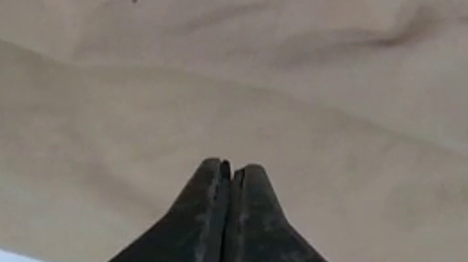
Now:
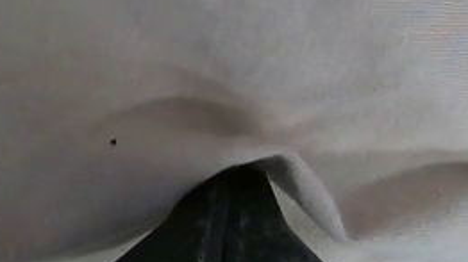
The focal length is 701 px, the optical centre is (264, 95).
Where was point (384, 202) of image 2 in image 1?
[328, 152]
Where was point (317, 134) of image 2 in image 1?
[278, 95]
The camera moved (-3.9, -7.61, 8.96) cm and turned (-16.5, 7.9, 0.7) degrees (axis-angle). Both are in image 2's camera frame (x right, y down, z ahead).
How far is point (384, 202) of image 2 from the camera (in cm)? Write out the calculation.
Match in image 1: (328, 152)
Lens distortion: small
Without the rotation = (328, 152) rotated by (16.5, -7.9, -0.7) degrees = (230, -52)
Shift in y = -52 - 202 = -254 px
Pixels from centre = -52 - 95 = -147 px
Depth = (focal length * move down - pixels from centre * move ahead) / shift = (701 * (-7.61) - (-147) * 8.96) / (-254) = (-5334.61 - (-1317.12)) / (-254) = -4017.49 / (-254) = 15.8 cm
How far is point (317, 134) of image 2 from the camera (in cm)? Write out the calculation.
Match in image 1: (278, 95)
Lens distortion: small
Without the rotation = (278, 95) rotated by (16.5, -7.9, -0.7) degrees = (177, -113)
Shift in y = -113 - 134 = -247 px
Pixels from centre = -113 - 95 = -208 px
Depth = (focal length * move down - pixels from centre * move ahead) / shift = (701 * (-7.61) - (-208) * 8.96) / (-247) = (-5334.61 - (-1863.68)) / (-247) = -3470.93 / (-247) = 14.1 cm
